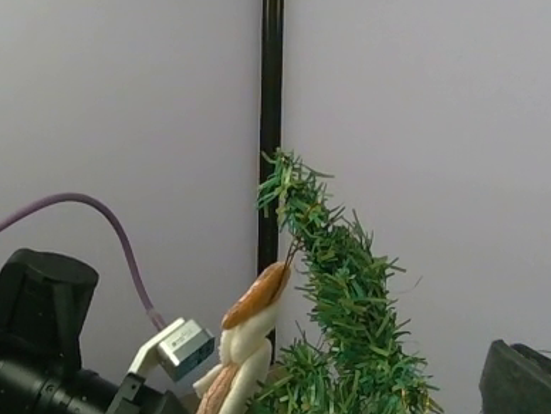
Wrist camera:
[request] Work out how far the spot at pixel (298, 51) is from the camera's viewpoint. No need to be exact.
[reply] 100 centimetres
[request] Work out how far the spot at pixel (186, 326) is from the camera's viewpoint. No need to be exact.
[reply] 43 centimetres
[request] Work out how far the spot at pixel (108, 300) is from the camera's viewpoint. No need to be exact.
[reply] 91 centimetres
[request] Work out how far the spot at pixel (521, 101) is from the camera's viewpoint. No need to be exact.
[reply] 73 centimetres
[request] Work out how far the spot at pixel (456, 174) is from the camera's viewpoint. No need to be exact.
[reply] 81 centimetres
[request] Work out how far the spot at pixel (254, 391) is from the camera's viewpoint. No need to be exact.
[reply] 30 centimetres
